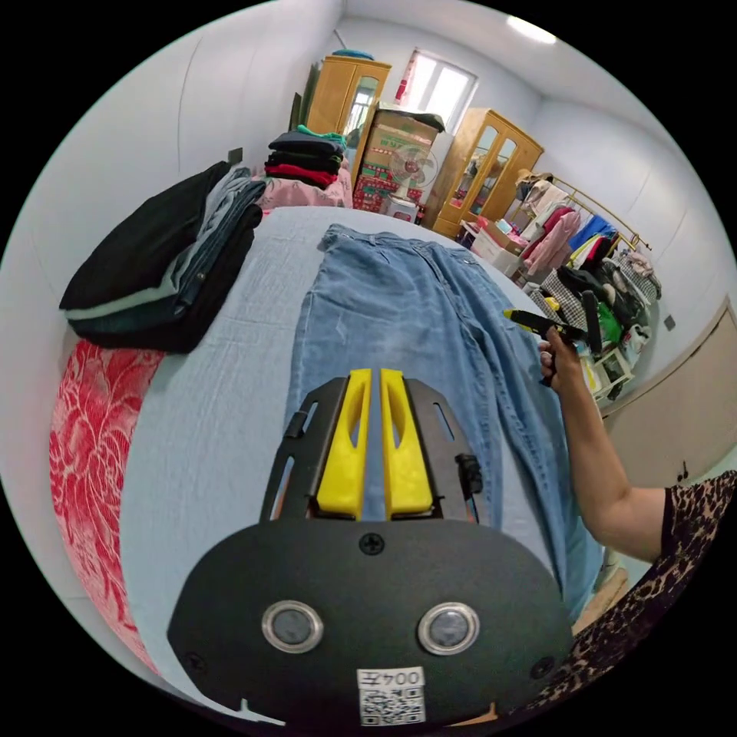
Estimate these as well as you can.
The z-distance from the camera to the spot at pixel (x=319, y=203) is one hundred centimetres.
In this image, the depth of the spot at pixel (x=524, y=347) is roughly forty-seven centimetres.
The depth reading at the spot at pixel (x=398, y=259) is forty-nine centimetres.
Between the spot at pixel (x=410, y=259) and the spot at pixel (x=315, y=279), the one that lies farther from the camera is the spot at pixel (x=410, y=259).
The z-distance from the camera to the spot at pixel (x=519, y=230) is one hundred ninety-six centimetres.
